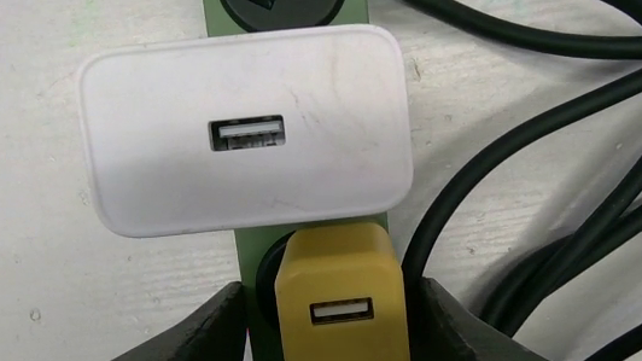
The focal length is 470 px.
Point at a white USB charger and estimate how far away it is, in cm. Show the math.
Position in the image: (245, 141)
Edges: (87, 146), (407, 115)
Size in pixels = √((407 - 87)² + (146 - 115)²) = 321 px
Actual size ≈ 6.6 cm
Depth = focal length · actual size / size in pixels = 470 · 6.6 / 321 = 9.7 cm
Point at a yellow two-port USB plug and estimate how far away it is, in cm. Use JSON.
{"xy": [342, 353], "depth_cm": 10.2}
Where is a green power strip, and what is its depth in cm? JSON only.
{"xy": [205, 3], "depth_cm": 12.7}
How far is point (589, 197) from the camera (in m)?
0.168
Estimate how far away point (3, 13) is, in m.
0.153
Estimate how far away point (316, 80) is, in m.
0.095
